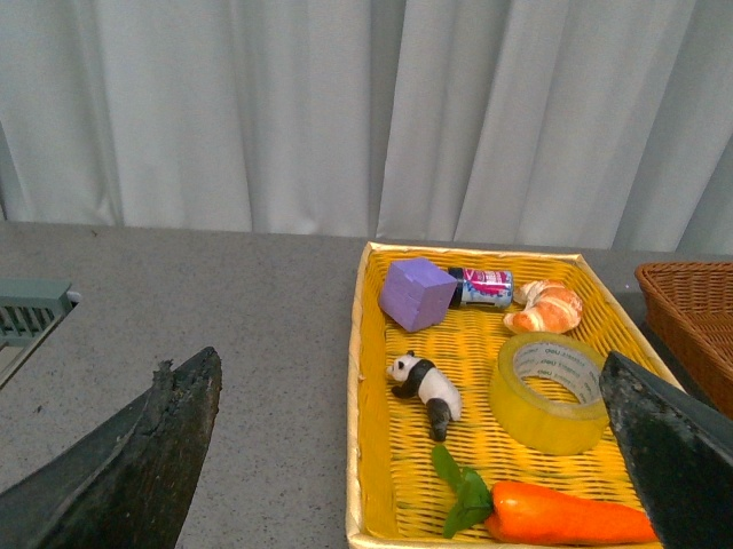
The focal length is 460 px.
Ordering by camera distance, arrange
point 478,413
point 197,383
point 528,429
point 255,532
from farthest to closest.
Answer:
1. point 478,413
2. point 528,429
3. point 255,532
4. point 197,383

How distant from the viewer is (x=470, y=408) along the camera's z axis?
451 millimetres

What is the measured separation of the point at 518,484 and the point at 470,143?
48.0 cm

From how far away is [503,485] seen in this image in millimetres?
339

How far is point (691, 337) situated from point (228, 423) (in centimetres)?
47.8

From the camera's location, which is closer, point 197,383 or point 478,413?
point 197,383

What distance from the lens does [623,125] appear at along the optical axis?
0.642m

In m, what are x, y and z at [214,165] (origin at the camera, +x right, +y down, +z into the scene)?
(-0.222, -0.171, 0.667)

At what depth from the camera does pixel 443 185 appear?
0.700 metres

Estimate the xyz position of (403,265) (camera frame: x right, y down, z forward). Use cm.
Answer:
(4.3, -1.8, 51.9)

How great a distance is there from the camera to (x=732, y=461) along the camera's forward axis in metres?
0.067

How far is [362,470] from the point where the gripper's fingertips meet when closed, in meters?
0.240

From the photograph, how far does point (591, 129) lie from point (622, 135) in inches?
1.80

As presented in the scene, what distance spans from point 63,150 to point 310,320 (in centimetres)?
45.6

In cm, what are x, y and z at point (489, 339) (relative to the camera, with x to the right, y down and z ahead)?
(14.5, 6.8, 53.7)

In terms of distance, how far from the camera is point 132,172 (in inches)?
26.78

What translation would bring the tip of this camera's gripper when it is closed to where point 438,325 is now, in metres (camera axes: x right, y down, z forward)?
(0.076, 0.034, 0.447)

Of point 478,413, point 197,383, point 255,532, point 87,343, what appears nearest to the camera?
point 197,383

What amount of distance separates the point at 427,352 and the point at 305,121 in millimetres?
369

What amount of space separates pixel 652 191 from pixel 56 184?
930 mm

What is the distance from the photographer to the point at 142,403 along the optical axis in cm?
7.7

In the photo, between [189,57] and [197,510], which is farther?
[189,57]

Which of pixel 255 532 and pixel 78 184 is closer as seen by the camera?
pixel 255 532

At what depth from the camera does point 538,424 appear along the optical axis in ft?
1.303

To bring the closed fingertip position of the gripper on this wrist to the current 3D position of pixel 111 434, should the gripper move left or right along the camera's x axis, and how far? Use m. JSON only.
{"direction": "left", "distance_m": 0.050}

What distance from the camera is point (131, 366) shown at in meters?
0.476

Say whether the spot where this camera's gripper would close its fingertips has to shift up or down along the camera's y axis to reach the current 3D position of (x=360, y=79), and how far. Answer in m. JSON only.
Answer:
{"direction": "up", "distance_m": 0.286}
